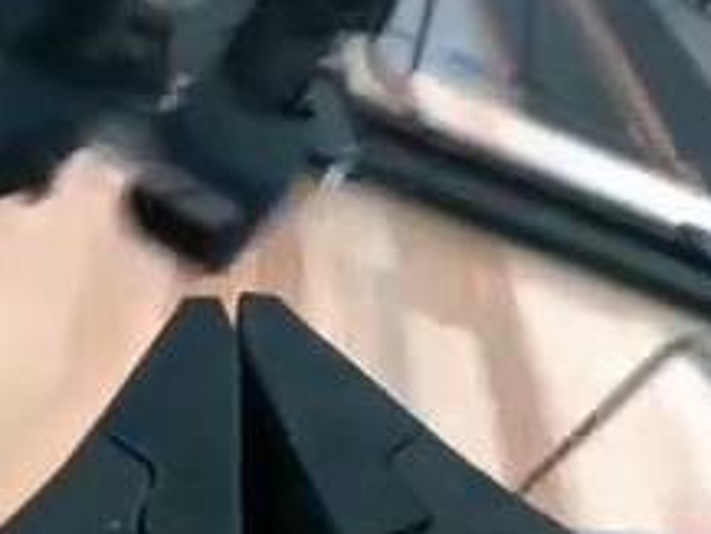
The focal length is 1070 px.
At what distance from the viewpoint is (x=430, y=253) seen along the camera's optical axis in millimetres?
649

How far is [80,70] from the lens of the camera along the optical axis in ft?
0.928

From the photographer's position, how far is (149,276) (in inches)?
19.97

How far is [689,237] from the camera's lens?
0.799m

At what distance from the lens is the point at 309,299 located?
558 mm

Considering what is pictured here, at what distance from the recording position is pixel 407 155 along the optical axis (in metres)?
0.690

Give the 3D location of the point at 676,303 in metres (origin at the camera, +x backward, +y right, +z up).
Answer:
(-0.747, 0.197, -0.020)

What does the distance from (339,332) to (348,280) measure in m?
0.046

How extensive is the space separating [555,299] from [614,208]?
0.129 metres

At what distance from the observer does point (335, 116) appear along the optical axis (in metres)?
0.666

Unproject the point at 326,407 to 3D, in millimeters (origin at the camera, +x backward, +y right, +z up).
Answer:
(-81, -3, -10)

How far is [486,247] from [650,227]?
15.5 cm

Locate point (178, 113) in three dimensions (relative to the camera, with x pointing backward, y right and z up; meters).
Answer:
(-0.304, -0.052, 0.045)

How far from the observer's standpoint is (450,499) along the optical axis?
0.226 feet

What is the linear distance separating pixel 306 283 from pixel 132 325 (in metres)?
0.116

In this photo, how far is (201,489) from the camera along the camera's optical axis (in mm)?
68
